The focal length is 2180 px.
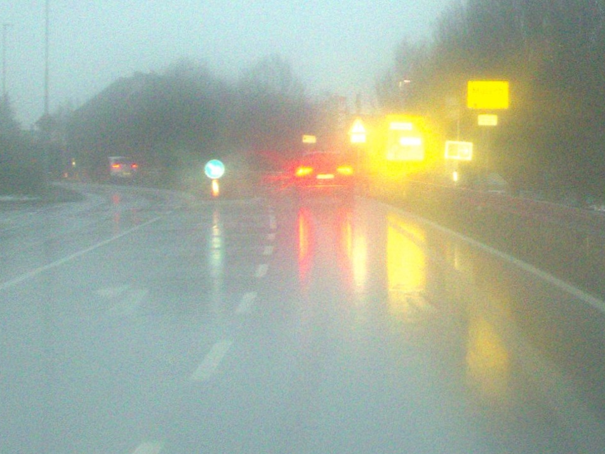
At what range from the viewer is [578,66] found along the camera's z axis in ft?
143

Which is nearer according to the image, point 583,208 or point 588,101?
point 588,101

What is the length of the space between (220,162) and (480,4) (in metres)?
22.7

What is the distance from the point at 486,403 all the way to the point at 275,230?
73.0 ft

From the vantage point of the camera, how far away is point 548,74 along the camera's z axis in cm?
4812

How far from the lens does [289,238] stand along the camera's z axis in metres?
69.8

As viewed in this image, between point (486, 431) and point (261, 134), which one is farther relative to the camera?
point (261, 134)

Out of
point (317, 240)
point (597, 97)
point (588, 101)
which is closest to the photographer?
point (588, 101)

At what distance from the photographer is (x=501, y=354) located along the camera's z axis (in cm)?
4838

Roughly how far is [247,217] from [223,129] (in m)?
2.88

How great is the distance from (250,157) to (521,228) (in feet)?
73.5

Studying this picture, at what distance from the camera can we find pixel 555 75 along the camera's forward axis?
4806cm

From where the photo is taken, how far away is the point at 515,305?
159 ft

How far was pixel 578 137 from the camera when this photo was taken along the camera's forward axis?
48111 millimetres

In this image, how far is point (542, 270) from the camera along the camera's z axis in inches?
1906

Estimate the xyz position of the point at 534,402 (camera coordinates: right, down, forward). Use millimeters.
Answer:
(5165, 3871, 48261)

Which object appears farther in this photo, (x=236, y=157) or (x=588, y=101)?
(x=236, y=157)

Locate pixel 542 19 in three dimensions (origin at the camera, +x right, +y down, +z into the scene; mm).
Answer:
(5309, -4562, 47986)

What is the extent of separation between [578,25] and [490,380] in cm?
807

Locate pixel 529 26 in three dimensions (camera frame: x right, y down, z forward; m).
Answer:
(5.01, -4.40, 48.00)

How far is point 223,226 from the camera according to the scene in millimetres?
69671

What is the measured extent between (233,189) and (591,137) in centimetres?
2340

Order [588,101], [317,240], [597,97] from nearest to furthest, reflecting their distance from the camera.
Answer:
[588,101]
[597,97]
[317,240]
